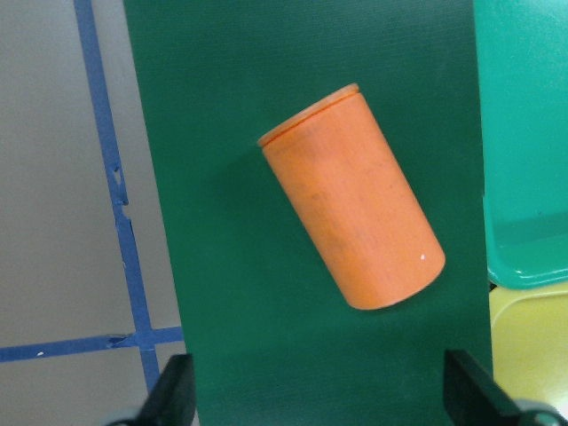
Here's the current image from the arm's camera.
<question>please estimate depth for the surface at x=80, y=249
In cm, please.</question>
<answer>25.9 cm</answer>
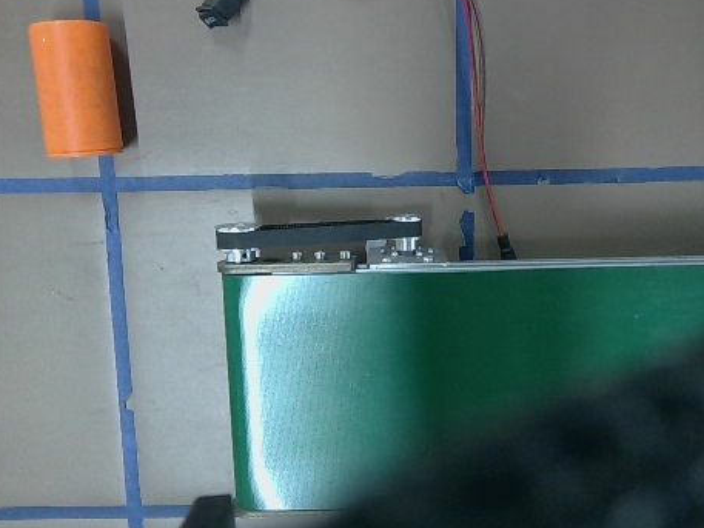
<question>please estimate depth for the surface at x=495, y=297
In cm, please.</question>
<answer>39.4 cm</answer>
